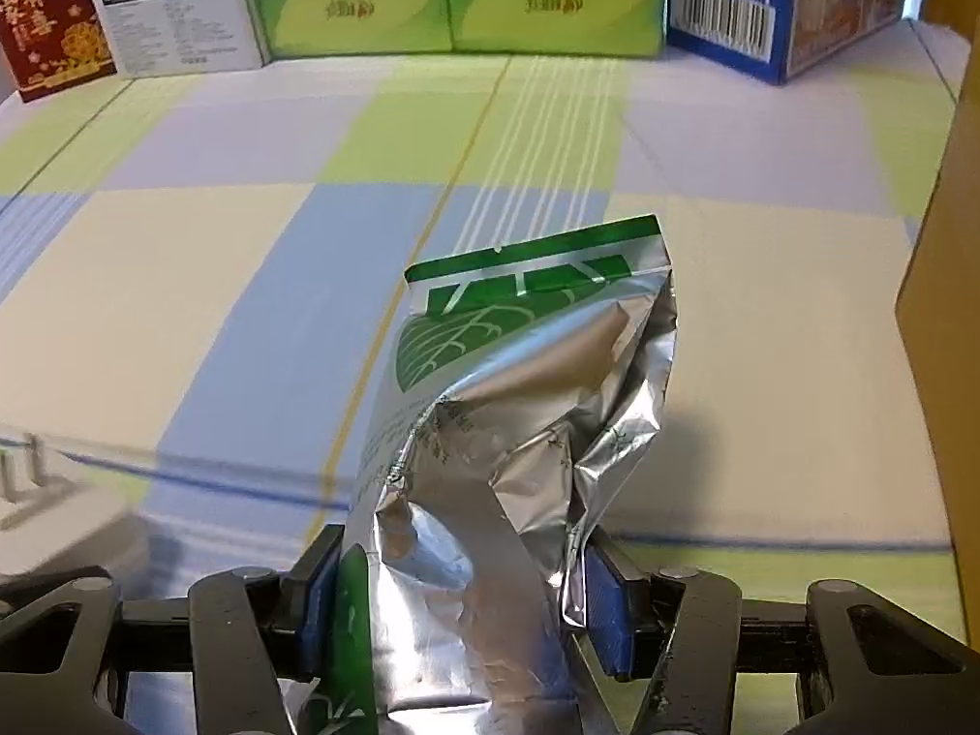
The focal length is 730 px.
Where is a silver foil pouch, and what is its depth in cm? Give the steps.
Position in the image: (525, 376)
Opposite edges: (364, 446), (607, 503)
Size in the image = √((607 − 364)² + (503 − 446)²) = 250 px
Physical size ≈ 4.5 cm
Depth = focal length × physical size ÷ size in the image = 730 × 4.5 ÷ 250 = 13.1 cm
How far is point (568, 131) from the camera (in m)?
0.362
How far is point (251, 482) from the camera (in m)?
0.240
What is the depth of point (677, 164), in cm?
33.5
